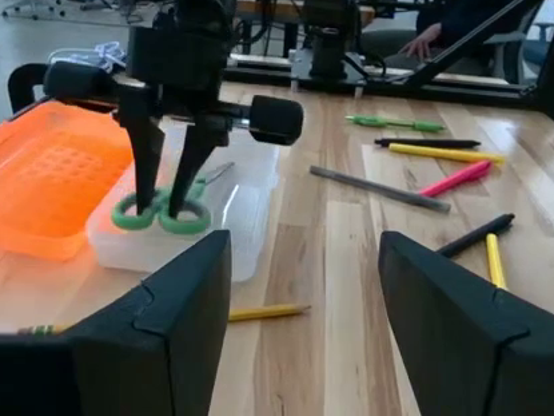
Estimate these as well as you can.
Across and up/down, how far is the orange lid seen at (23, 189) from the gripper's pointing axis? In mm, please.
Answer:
Left 240 mm, then down 87 mm
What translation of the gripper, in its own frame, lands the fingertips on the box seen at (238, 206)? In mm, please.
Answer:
Left 43 mm, then down 106 mm, then forward 275 mm
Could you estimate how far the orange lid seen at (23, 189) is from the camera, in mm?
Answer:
Around 394 mm
